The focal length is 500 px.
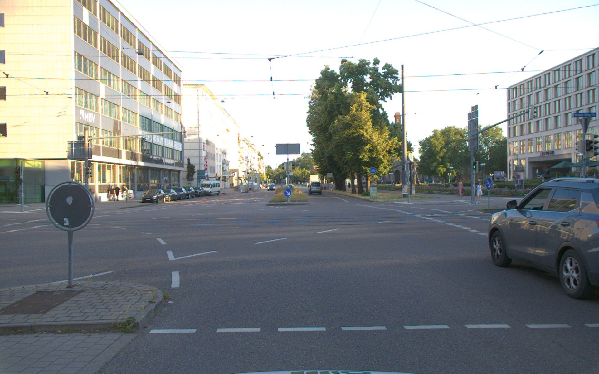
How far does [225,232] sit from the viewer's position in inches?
612

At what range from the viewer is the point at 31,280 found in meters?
8.69

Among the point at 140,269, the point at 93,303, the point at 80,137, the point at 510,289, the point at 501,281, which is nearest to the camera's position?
the point at 93,303

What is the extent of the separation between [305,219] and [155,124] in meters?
62.3

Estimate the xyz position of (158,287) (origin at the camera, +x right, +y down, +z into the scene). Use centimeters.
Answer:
(-217, 147, 749)

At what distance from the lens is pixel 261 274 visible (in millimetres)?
8762

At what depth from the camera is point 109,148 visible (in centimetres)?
5761

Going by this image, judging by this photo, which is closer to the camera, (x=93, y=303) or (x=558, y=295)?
(x=93, y=303)

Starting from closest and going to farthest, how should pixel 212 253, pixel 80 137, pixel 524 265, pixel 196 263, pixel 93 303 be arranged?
pixel 93 303, pixel 524 265, pixel 196 263, pixel 212 253, pixel 80 137

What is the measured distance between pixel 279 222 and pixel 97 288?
1249 cm

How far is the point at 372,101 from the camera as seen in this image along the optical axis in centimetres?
6136

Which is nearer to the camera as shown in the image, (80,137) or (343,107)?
(80,137)

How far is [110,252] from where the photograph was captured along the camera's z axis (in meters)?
11.9

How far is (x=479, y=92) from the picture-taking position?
24.3 m

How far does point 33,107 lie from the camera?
4787cm

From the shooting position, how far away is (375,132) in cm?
5515

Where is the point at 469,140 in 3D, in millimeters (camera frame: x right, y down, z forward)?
(13324, -3337, 40729)

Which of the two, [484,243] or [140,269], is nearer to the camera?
[140,269]

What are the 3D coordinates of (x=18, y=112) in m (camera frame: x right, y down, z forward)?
(-27.20, -6.48, 47.92)

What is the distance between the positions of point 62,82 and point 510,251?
1897 inches

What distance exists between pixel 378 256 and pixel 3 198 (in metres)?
47.0

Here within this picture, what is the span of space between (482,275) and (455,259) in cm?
161

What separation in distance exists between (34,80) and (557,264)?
51004 mm
